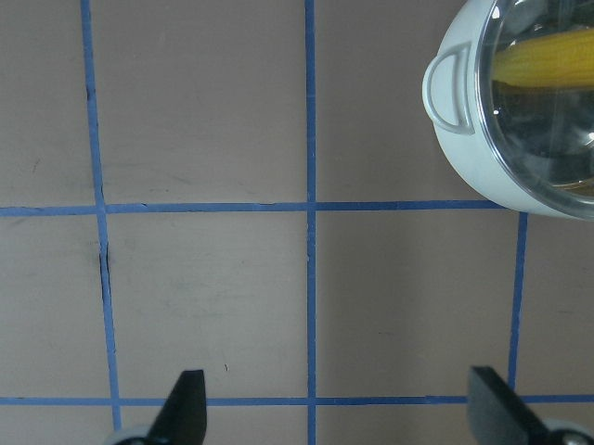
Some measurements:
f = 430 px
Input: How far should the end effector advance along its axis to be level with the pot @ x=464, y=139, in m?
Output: 0.228 m
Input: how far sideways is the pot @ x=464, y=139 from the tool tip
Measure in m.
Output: 0.132 m to the right
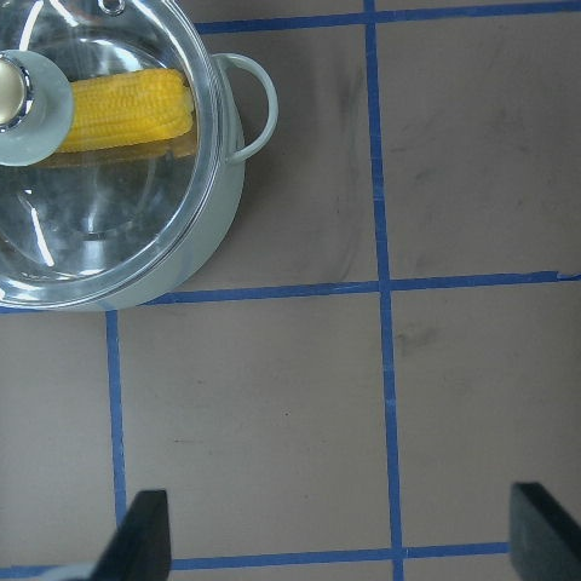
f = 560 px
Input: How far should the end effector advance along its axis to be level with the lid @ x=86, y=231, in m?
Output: 0.298 m
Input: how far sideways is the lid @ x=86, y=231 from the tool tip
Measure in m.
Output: 0.179 m to the left
